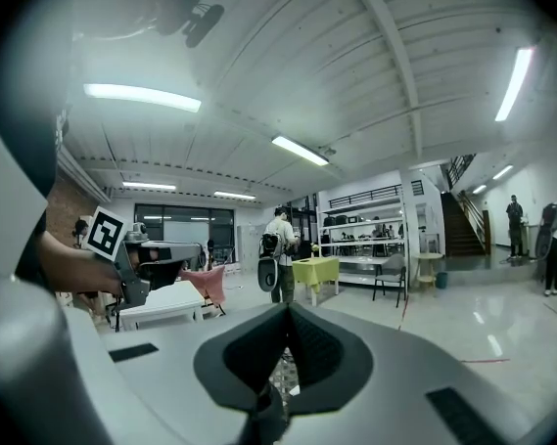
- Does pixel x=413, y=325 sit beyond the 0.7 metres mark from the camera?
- yes
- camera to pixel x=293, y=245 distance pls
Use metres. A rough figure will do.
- 1.95 metres
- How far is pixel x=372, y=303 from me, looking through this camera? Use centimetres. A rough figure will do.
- 194 centimetres
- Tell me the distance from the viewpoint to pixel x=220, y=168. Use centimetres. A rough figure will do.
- 315 centimetres
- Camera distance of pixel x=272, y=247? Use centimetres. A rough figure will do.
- 187 centimetres
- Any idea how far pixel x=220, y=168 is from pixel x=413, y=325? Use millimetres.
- 4301 millimetres
